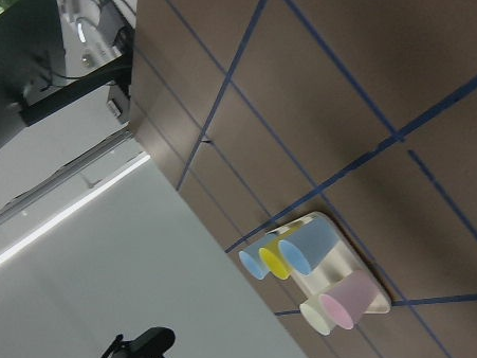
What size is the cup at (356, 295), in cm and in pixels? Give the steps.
Physical span ≈ 10.3 cm
Endpoints: (329, 316), (374, 283)
Span in the image = √((374 − 329)² + (316 − 283)²) = 56 px
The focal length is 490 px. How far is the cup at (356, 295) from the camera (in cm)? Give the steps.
Depth = focal length × physical span / span in the image = 490 × 10.3 / 56 = 90.1 cm
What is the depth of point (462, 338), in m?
0.751
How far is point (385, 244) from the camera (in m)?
0.759
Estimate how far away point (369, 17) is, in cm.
51.1
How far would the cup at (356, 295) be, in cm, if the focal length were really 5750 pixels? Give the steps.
Depth = focal length × physical span / span in the image = 5750 × 10.3 / 56 = 1057.6 cm
